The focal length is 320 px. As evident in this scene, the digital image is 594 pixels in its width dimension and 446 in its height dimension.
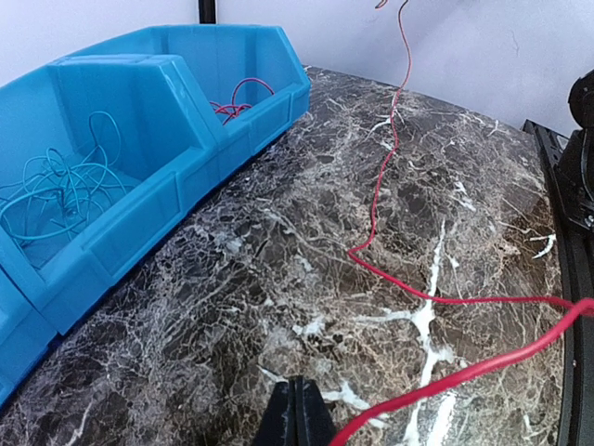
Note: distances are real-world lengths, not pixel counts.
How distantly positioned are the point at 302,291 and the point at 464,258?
4.88 inches

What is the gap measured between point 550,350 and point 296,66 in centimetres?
32.5

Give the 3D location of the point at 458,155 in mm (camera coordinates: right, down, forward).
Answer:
(193, -78, 321)

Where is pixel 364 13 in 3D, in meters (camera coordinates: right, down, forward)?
(0.140, -0.392, 0.493)

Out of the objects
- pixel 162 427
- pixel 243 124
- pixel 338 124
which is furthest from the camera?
pixel 338 124

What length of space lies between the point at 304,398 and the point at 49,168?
356mm

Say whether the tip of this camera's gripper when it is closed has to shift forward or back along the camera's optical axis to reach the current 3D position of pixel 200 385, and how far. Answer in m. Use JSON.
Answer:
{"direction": "forward", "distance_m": 0.053}

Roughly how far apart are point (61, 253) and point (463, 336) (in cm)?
23.0

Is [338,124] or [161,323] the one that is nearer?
[161,323]

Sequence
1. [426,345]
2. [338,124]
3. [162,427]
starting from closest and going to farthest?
1. [162,427]
2. [426,345]
3. [338,124]

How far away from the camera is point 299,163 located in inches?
11.46

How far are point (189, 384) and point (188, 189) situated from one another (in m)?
0.119

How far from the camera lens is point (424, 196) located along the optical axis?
0.858ft

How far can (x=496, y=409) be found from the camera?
130mm

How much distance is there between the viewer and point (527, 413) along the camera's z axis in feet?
0.406

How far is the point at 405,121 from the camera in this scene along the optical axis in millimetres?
376

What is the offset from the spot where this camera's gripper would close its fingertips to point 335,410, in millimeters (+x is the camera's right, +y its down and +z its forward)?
(20, 37, 46)

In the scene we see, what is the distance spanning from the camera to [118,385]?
140 mm

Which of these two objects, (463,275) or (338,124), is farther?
(338,124)

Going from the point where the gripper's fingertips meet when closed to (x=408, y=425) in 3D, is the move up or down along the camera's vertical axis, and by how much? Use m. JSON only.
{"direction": "down", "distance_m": 0.046}

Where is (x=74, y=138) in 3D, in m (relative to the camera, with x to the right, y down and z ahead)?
(-0.238, -0.095, 0.290)

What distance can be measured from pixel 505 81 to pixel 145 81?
55.7 centimetres

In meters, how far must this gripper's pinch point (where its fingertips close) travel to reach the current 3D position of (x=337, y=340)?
0.079

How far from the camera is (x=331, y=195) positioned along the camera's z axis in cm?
25.9

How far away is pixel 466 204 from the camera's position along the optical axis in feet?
0.842

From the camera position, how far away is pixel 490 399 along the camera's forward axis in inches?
5.30

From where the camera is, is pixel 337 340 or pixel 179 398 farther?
pixel 337 340
